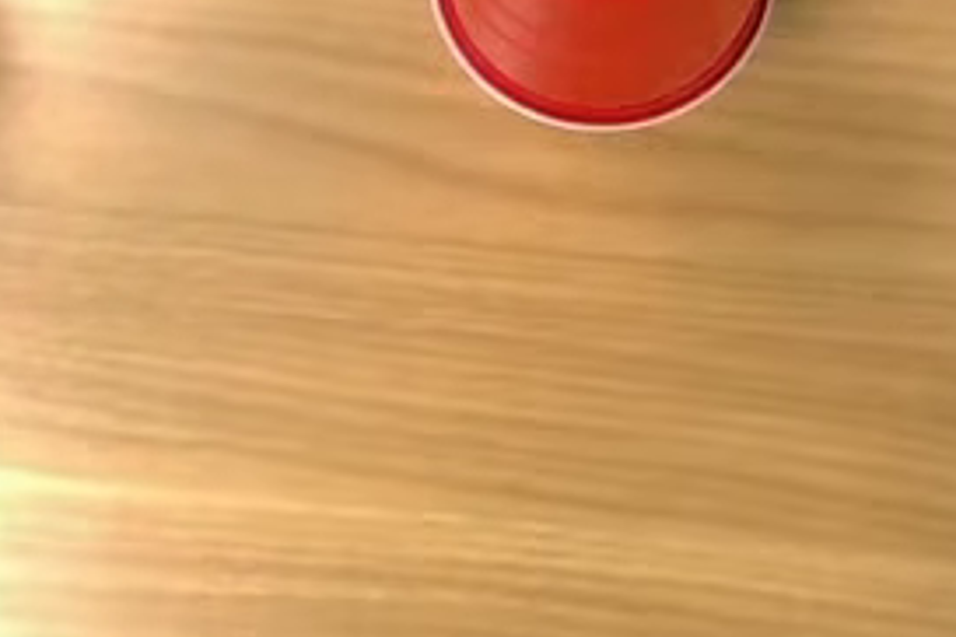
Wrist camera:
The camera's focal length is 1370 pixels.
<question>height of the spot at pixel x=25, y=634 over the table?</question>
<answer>It's 0.0 inches up.</answer>
